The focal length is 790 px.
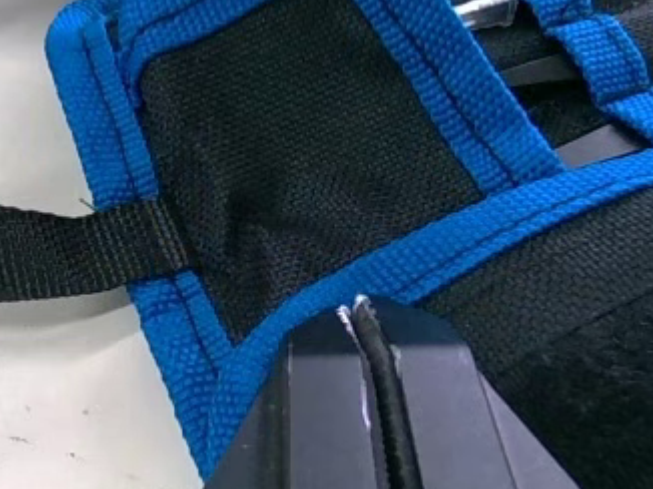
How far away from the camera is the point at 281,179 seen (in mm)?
127

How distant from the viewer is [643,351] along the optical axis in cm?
9.9

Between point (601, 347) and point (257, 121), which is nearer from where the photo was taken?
point (601, 347)

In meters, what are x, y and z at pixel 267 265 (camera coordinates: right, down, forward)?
(-0.009, 0.003, 0.120)

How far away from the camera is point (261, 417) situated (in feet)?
0.234

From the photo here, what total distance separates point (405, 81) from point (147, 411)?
0.068 meters

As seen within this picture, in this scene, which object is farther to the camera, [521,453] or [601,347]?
[601,347]

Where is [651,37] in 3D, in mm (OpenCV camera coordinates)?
(57, -36, 142)

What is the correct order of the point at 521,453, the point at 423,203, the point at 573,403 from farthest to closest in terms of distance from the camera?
1. the point at 423,203
2. the point at 573,403
3. the point at 521,453

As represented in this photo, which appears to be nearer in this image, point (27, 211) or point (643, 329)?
point (643, 329)

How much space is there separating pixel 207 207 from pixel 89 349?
0.099ft

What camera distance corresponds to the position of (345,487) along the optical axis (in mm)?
62

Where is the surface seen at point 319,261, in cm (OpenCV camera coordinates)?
(-0.1, 0.3, 11.8)

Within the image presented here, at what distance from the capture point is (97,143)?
0.136m

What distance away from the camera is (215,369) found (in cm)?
11.6

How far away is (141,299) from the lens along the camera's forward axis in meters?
0.126

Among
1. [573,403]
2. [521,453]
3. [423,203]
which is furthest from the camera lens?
[423,203]

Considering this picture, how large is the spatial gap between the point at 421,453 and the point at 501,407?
0.010 meters

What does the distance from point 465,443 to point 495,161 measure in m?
0.065

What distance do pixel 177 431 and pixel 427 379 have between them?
2.25 inches

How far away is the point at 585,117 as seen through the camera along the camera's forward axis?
13.2 centimetres

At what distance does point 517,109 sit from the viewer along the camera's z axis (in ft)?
0.416
